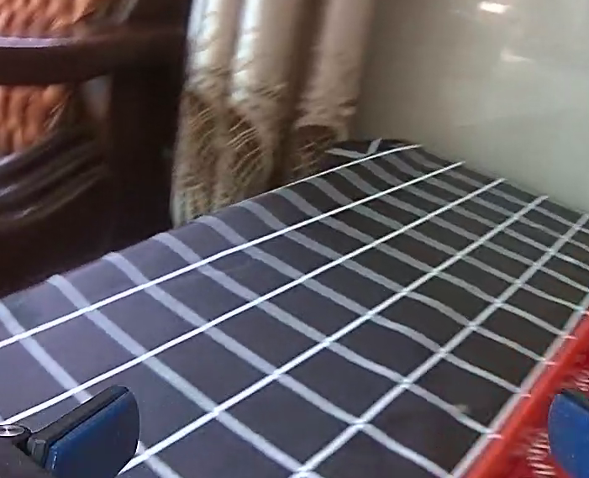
Query: Which of these is closer to the viewer: the spot at (27, 375) or the spot at (491, 238)? Return JSON.
Result: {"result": "spot at (27, 375)"}
Query: Quick one: depth of the spot at (539, 260)? Answer in m. Return JSON.
Result: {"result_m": 0.426}
Query: the depth at the spot at (539, 144)? Answer in m. Return JSON.
Result: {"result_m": 0.577}
Query: What's the as-the-crow-flies distance from the spot at (497, 353) to the spot at (477, 33)? Answer in m. Return JSON.
Result: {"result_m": 0.391}
Query: How far is the spot at (497, 353) from where the picture was taken? Answer in m. Return JSON.
Result: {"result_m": 0.314}
Query: depth of the spot at (37, 397)
Answer in m. Return JSON.
Result: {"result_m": 0.233}
